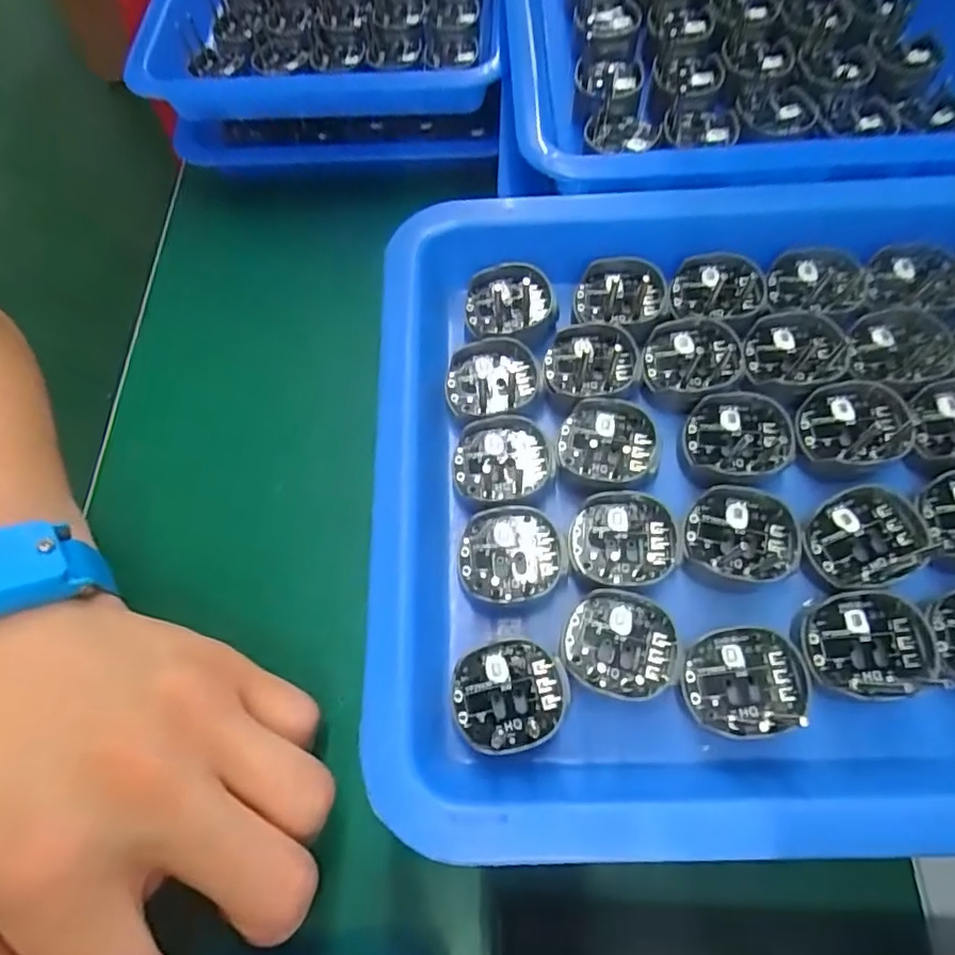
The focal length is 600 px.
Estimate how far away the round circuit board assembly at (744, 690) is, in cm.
14.2
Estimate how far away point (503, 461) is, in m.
0.16
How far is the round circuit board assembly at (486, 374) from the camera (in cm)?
17.6
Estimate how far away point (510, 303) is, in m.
0.18
